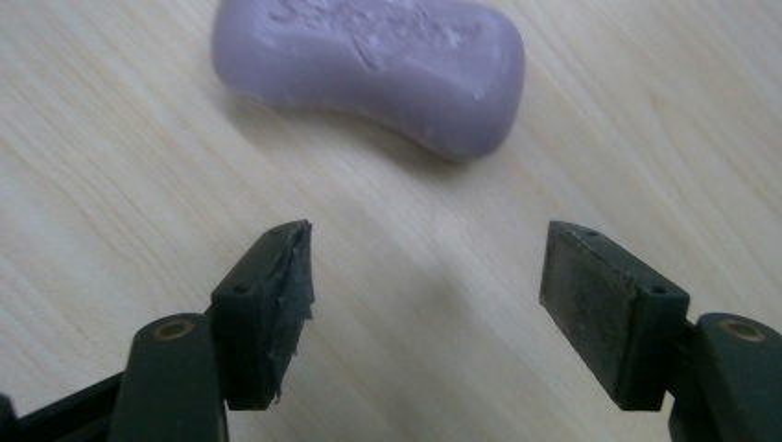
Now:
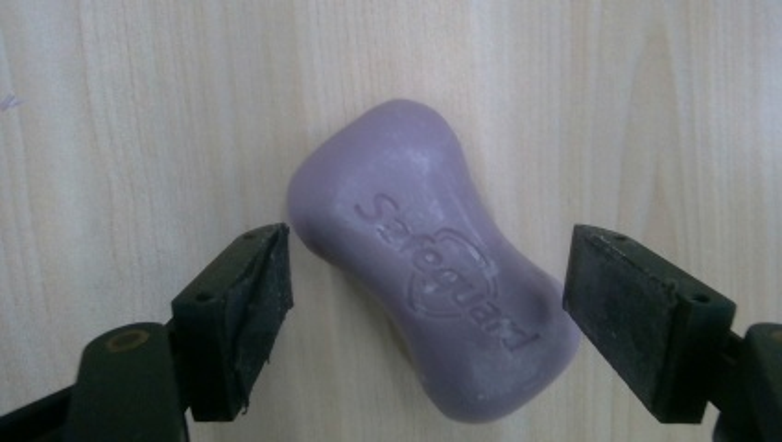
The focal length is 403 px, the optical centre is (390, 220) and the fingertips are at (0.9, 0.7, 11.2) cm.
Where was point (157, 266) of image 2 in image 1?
[175, 252]
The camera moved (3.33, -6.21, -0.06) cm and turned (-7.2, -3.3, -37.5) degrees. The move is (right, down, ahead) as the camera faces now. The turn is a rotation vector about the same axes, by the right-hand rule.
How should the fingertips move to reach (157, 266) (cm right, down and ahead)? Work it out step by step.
Same point in image 1: (175, 252)
Lens distortion: small
With the camera's turn undone = (175, 252) rotated by (7.2, 3.3, 37.5) degrees = (239, 76)
Parallax in y = 76 − 266 = -190 px
Pixels from centre = 76 − 220 = -144 px
Depth = (focal length × move down − pixels from centre × move ahead) / parallax = (403 × (-6.21) − (-144) × (-0.06)) / (-190) = (-2502.63 − 8.64) / (-190) = -2511.27 / (-190) = 13.2 cm
Right of the camera = (x − centre x) × depth / focal length = (157 − 390) × 13.2 / 403 = -7.6 cm
Down from the camera = (y − centre y) × depth / focal length = (266 − 220) × 13.2 / 403 = 1.5 cm
From the fingertips = (right, down, depth) − fingertips = (-7.6, 1.5, 13.2) − (0.9, 0.7, 11.2) = (-8.5, 0.8, 2.0) cm
Between the fingers? no
